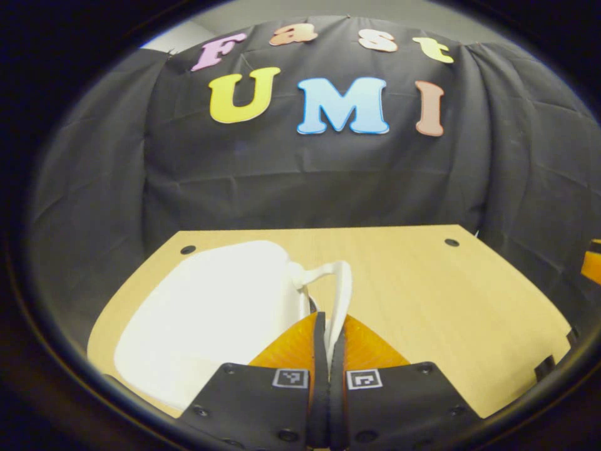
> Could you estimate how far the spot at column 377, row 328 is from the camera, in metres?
0.343 metres
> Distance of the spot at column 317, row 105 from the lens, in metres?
0.758 metres
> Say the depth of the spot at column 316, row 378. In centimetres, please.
6.4 centimetres
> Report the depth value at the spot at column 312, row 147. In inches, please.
33.2 inches
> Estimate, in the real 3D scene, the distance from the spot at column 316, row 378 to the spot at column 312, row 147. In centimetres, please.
91.4 centimetres
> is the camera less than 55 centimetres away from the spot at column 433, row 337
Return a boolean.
true
